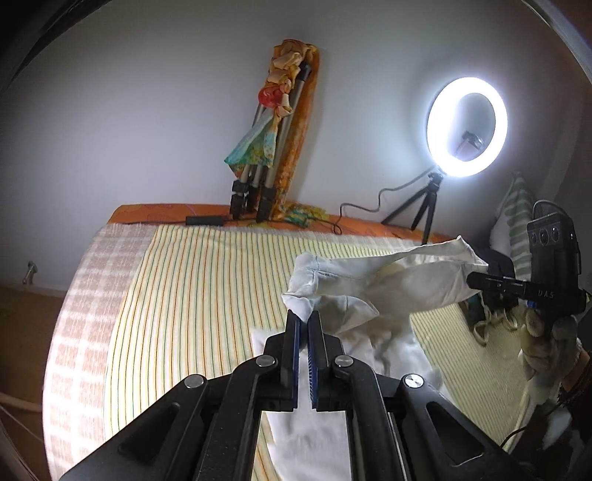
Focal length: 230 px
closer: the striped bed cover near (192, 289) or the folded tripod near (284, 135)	the striped bed cover
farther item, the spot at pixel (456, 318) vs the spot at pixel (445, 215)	the spot at pixel (445, 215)
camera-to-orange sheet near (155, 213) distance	37.2 cm
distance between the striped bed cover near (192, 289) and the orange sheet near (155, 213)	21.4 cm
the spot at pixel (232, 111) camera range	32.0 cm
